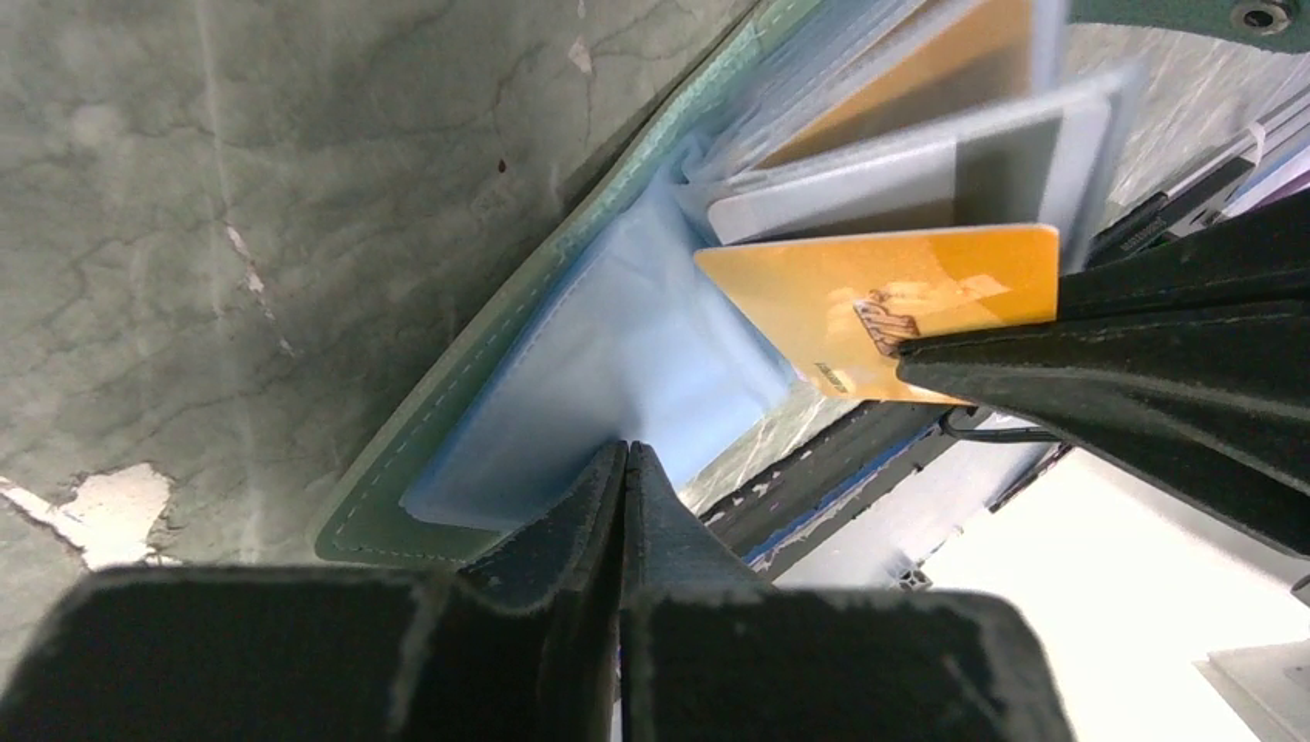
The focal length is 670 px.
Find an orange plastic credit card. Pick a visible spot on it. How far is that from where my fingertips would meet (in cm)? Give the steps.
Where the fingertips would meet: at (625, 453), depth: about 14.9 cm
Orange plastic credit card: at (839, 294), depth: about 11.7 cm
Ahead = object depth - fingertip depth = 11.7 - 14.9 = -3.2 cm
Right of the fingertips: about 3.9 cm
Down from the fingertips: about -3.2 cm
Straight-line distance = sqrt(ahead^2 + right^2 + down^2) = sqrt((-3.2)^2 + 3.9^2 + (-3.2)^2) = 6.0 cm
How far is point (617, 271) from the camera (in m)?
0.110
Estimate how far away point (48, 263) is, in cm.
6.6
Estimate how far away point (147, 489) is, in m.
0.090
